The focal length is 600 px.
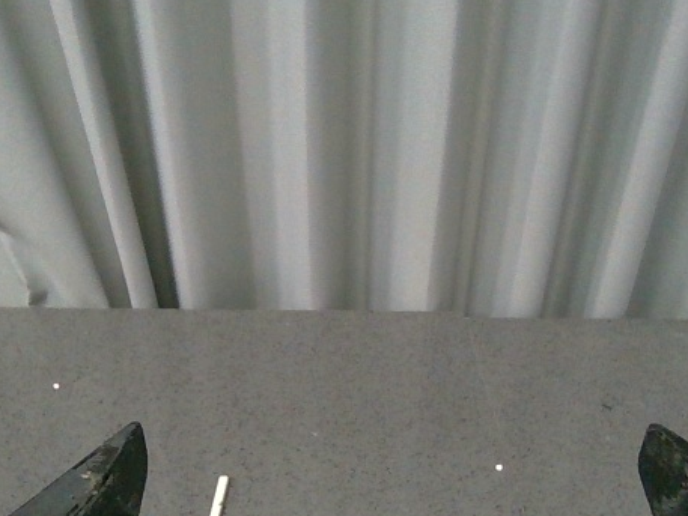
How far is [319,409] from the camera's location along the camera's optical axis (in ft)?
1.746

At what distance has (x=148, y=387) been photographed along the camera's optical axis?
0.559m

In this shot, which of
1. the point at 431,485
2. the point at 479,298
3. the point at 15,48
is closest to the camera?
the point at 431,485

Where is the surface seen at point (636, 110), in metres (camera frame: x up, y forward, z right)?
(0.145, 0.609, 0.289)

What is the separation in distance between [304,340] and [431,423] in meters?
0.176

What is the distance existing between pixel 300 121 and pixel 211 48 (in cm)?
11.0

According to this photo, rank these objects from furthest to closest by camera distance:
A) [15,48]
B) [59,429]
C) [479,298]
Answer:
[479,298] → [15,48] → [59,429]

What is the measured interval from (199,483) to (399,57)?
43.3 cm

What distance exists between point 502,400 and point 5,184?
539mm

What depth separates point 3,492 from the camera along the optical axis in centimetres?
44.3

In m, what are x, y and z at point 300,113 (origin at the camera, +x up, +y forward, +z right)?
(0.141, 0.600, -0.043)

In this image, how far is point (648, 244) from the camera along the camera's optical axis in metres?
0.679

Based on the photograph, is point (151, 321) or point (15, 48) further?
point (151, 321)

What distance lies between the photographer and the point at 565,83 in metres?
0.577

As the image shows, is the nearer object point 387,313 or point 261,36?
point 261,36

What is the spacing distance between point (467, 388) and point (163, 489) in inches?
11.28

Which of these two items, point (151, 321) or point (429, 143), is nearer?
point (429, 143)

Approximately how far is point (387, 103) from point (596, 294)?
0.324m

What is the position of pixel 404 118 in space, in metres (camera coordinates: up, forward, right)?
(0.140, 0.620, 0.060)

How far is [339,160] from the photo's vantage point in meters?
0.649

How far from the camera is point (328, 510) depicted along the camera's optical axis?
0.431 metres

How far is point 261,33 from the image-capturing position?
0.585m

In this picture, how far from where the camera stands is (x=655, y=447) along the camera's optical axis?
95mm
